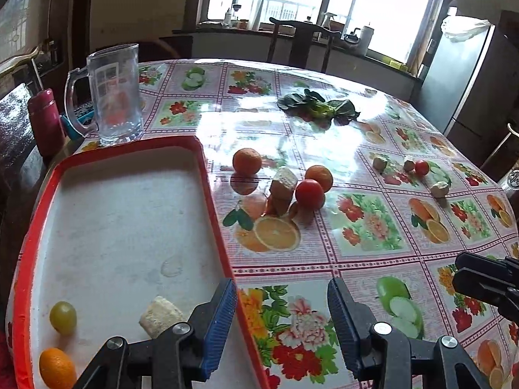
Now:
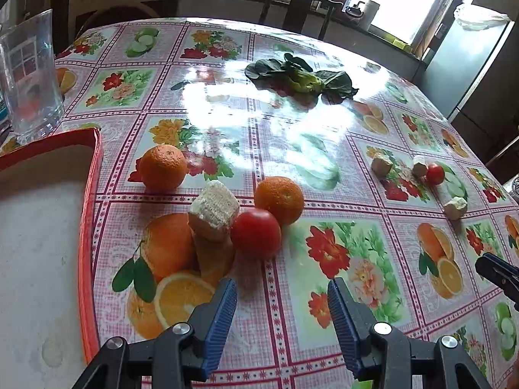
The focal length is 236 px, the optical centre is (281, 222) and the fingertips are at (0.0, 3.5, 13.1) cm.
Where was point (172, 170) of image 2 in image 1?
[256, 161]
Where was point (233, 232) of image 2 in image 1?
[297, 193]
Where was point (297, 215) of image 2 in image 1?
[330, 186]
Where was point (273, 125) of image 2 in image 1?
[304, 140]
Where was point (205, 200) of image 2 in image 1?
[281, 174]
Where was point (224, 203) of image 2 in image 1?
[291, 177]
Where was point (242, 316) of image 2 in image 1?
[306, 236]
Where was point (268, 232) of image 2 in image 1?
[317, 190]
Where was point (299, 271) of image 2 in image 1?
[335, 217]
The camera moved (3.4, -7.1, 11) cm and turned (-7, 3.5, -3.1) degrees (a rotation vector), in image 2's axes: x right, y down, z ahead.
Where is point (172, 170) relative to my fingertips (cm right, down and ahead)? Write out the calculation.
In image 1: (256, 161)
Lens distortion: too large to triangulate
Depth by eye ≈ 14.7 cm
Right of the camera ≈ -7.5 cm
Down from the camera ≈ -3.6 cm
From the fingertips = (right, down, depth) - fingertips = (-7.5, -3.6, 14.7) - (0.0, 3.5, 13.1) = (-7.5, -7.1, 1.6) cm
Between the fingers? no
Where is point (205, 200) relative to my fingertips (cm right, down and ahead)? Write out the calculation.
In image 1: (281, 174)
Lens distortion: small
Without the rotation = (281, 174) rotated by (7, -3.5, 3.1) degrees = (270, 143)
Shift in x = 270 - 205 = 65 px
Pixels from centre = 270 - 281 = -11 px
Depth = (focal length · move right - pixels from centre · move ahead) / shift = (236 · 3.4 - (-11) · 11) / 65 = (802.4 - (-121)) / 65 = 923.4 / 65 = 14.2 cm
Right of the camera ≈ -4.8 cm
Down from the camera ≈ -1.4 cm
From the fingertips = (right, down, depth) - fingertips = (-4.8, -1.4, 14.2) - (0.0, 3.5, 13.1) = (-4.8, -4.9, 1.1) cm
Between the fingers? no
